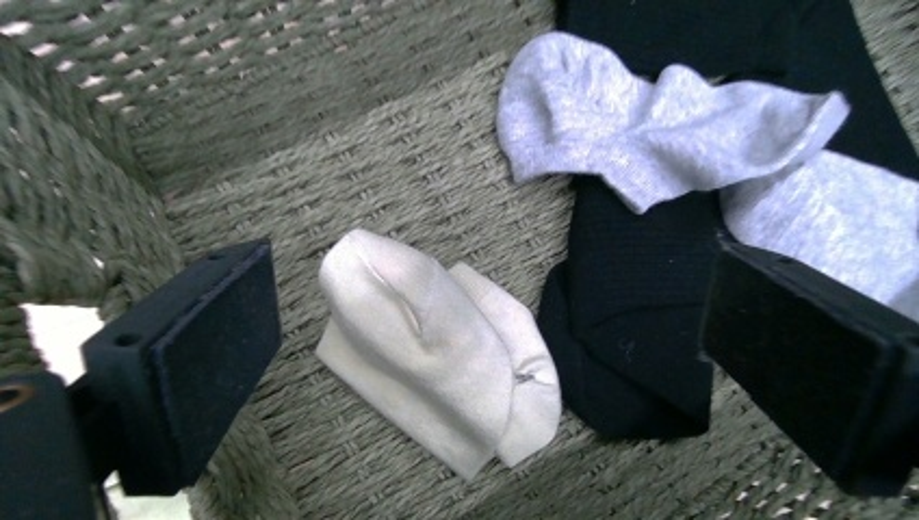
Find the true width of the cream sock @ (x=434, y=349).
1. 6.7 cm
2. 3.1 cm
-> 1.
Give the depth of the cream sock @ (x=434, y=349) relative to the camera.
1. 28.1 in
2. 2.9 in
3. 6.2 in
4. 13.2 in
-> 3.
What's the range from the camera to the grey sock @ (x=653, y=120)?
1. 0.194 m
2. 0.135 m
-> 1.
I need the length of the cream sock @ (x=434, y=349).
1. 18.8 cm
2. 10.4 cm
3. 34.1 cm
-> 2.
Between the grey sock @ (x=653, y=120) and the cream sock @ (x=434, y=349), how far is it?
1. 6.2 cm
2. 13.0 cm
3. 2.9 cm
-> 2.
